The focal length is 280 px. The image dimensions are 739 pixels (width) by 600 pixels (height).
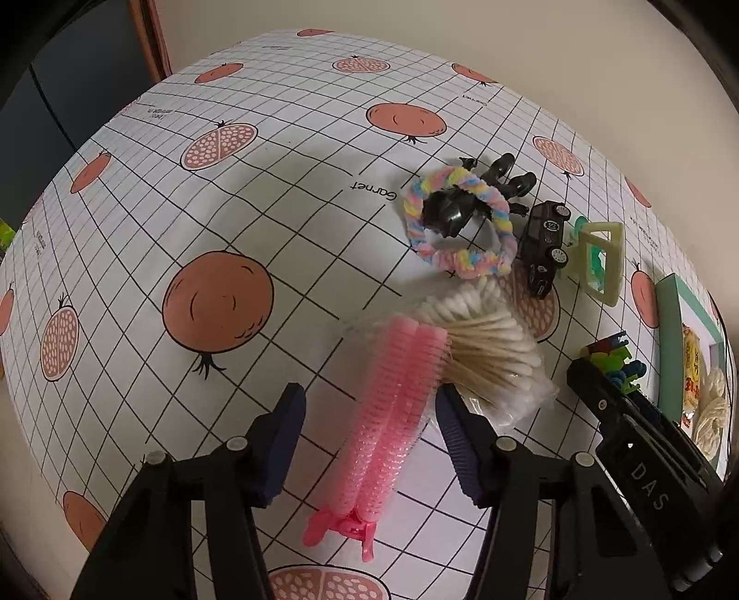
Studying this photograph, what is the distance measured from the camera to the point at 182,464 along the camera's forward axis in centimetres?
6.4

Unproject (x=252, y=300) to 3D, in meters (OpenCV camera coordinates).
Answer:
(-0.061, -0.009, 0.142)

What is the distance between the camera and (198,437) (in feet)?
0.38

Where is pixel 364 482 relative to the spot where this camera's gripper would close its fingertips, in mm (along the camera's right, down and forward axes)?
(-1, 25, -40)

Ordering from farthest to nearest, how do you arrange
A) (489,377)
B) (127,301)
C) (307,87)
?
1. (307,87)
2. (127,301)
3. (489,377)

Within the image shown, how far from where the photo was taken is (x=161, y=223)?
0.15 metres

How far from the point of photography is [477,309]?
12.3cm

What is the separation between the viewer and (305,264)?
151 mm

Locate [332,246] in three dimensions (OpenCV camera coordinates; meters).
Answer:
(-0.020, -0.040, 0.155)

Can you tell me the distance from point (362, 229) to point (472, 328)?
0.09 meters

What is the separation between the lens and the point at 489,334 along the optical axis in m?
0.12

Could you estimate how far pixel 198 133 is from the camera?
186mm

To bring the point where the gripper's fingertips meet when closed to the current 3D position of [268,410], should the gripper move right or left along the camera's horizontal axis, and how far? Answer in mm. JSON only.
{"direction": "left", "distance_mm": 48}

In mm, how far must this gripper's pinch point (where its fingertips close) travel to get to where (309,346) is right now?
36

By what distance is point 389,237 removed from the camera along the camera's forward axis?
160 millimetres

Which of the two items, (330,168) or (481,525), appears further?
(330,168)

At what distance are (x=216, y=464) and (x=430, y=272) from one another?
0.14 metres

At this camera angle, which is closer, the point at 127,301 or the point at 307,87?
the point at 127,301

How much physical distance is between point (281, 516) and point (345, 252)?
5.66 inches

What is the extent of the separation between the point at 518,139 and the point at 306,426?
30.8 cm

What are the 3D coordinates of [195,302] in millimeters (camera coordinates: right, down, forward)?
(-97, -8, 138)

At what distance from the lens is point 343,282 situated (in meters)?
0.15

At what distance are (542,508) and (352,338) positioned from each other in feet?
0.50

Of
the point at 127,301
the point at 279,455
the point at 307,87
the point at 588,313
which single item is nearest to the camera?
the point at 279,455

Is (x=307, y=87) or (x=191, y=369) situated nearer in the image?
(x=191, y=369)

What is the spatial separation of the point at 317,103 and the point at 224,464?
27.7 centimetres

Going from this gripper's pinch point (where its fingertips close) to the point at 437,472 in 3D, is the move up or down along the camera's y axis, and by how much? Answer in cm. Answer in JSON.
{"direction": "down", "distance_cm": 4.2}
